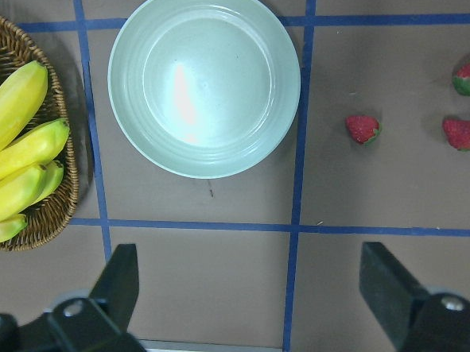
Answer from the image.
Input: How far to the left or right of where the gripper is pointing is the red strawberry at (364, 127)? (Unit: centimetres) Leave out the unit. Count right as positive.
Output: 13.0
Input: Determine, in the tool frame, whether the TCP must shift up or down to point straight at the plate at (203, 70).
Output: up
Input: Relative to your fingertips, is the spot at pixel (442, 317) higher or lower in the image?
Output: lower
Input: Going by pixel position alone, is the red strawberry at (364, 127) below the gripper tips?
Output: no
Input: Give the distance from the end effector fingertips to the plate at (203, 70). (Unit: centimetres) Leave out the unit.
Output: 27.3
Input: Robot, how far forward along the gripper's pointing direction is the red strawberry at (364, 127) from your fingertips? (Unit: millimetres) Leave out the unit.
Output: 236
